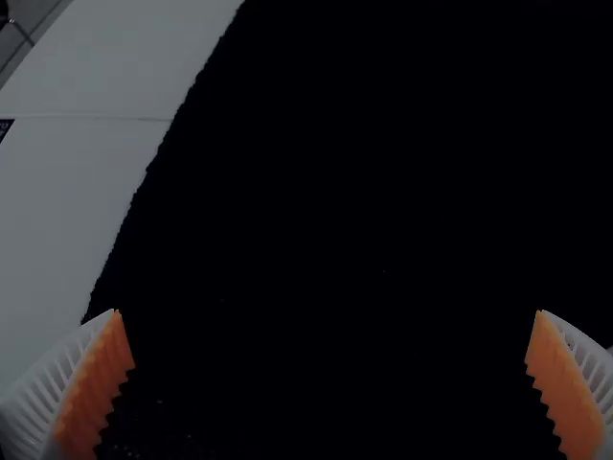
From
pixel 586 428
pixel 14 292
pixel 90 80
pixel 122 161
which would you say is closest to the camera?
pixel 586 428

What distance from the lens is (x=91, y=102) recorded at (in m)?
0.32

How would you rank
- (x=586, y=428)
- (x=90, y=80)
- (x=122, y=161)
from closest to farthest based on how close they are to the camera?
(x=586, y=428), (x=122, y=161), (x=90, y=80)

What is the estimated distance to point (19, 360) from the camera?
22.1cm

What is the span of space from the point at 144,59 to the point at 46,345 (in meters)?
0.22

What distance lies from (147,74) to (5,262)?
0.545 ft

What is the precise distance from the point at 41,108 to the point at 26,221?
0.356ft

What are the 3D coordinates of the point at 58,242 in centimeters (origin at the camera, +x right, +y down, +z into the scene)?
(-15.6, 0.2, 26.1)

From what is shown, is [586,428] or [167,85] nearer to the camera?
[586,428]

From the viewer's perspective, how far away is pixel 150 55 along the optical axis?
348 mm

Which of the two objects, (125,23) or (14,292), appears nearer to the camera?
(14,292)

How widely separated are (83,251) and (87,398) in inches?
7.23

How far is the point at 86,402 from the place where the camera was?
95mm

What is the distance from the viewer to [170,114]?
312mm

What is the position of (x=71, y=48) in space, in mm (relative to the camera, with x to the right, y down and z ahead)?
(-223, -162, 366)

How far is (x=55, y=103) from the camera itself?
0.33m

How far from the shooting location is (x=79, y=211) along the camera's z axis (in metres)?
0.27

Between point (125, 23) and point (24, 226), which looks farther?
point (125, 23)

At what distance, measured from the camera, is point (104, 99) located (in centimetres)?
32.5

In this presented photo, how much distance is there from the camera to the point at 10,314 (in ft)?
0.77

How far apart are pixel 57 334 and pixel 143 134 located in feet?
0.45

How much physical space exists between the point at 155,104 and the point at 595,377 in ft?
1.00

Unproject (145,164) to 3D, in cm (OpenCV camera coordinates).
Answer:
(-11.1, -4.4, 29.0)
